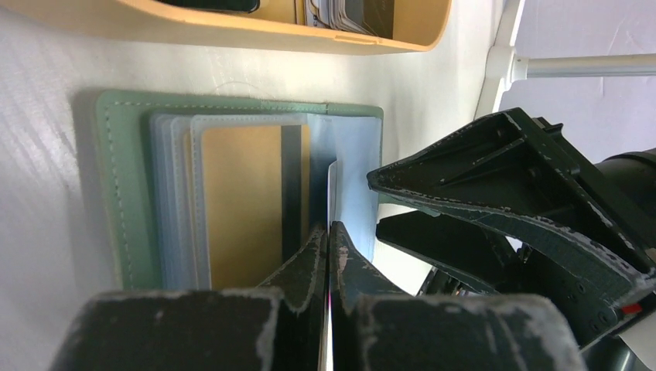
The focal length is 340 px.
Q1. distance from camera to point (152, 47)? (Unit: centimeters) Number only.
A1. 9.5

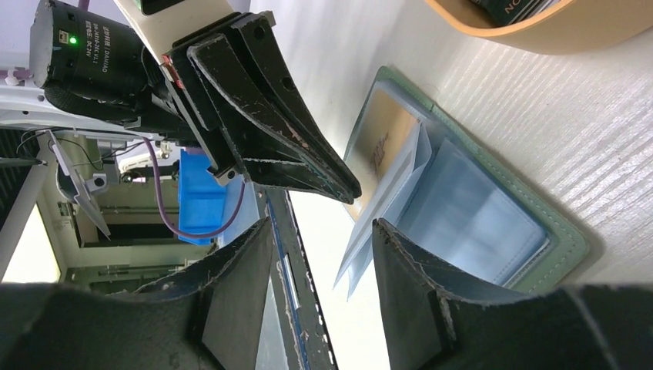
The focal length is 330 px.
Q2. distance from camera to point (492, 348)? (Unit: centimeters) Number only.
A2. 5.0

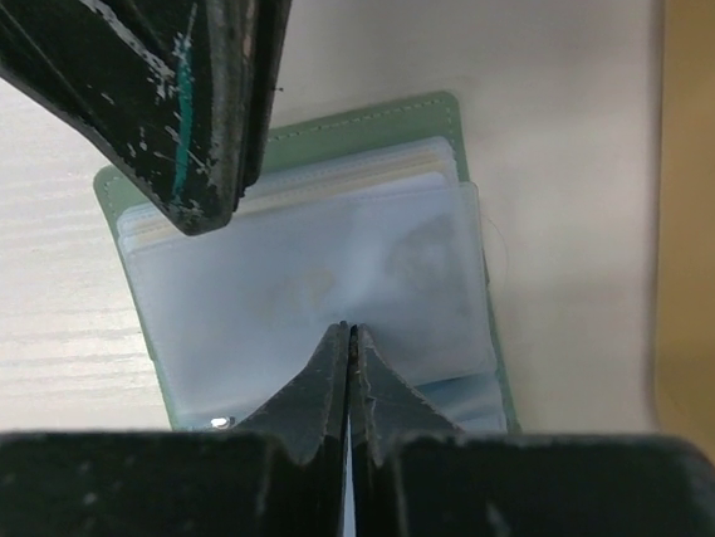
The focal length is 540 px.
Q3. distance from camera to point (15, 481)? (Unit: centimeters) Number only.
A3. 3.2

